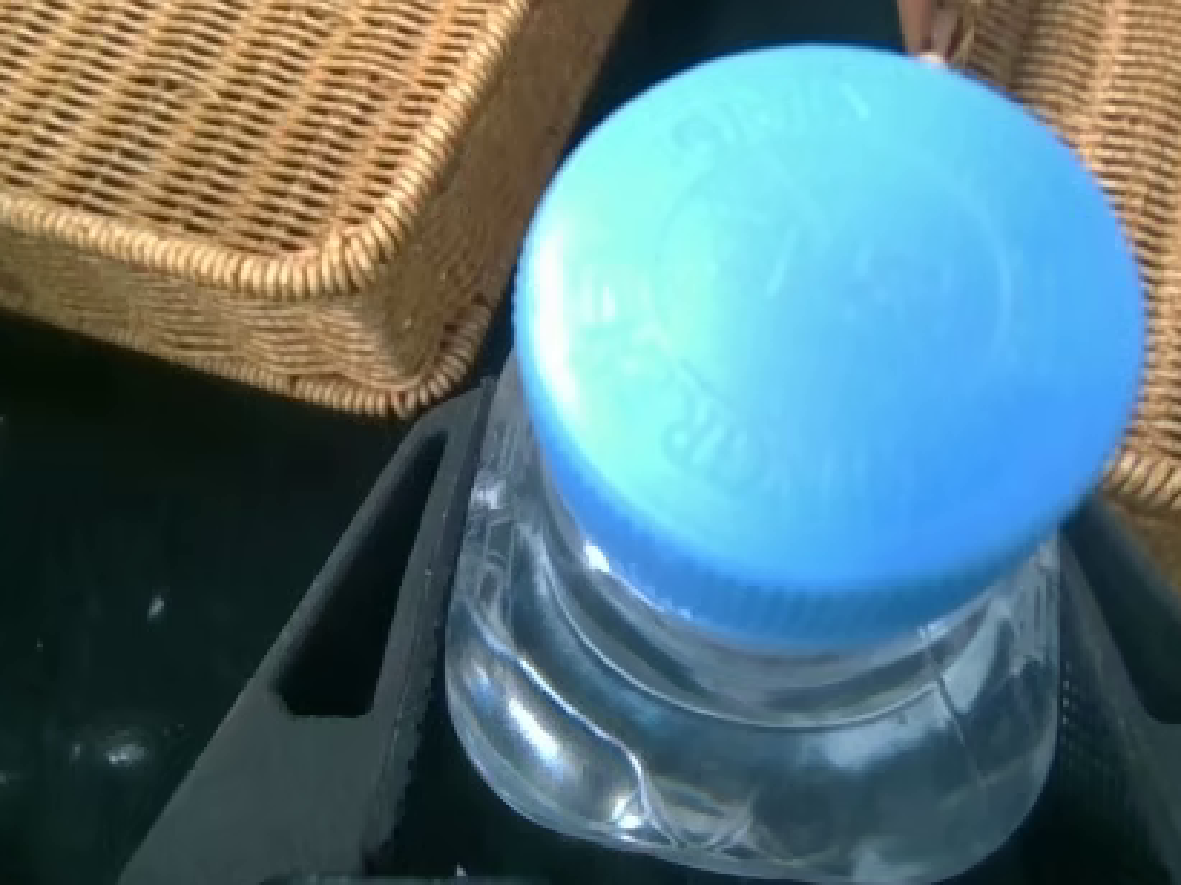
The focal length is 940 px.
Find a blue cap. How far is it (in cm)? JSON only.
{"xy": [831, 306], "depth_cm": 7.0}
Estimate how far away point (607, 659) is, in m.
0.092
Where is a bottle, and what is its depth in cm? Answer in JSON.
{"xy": [811, 412], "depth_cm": 6.7}
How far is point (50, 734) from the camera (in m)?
0.224
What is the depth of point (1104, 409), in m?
0.069
